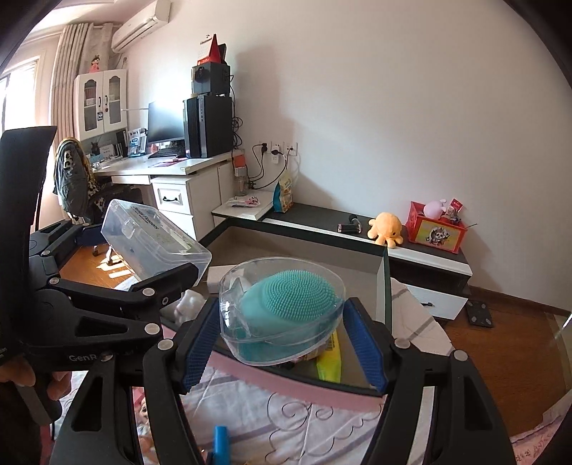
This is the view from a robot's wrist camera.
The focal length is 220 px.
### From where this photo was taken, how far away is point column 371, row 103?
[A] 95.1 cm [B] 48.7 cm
[A] 95.1 cm

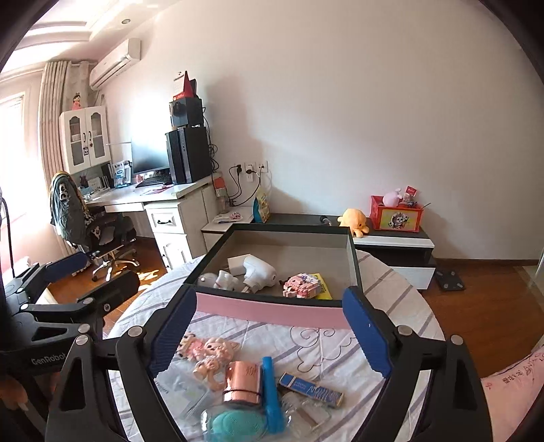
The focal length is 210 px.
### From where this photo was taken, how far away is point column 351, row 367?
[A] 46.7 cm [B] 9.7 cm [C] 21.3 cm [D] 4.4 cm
[C] 21.3 cm

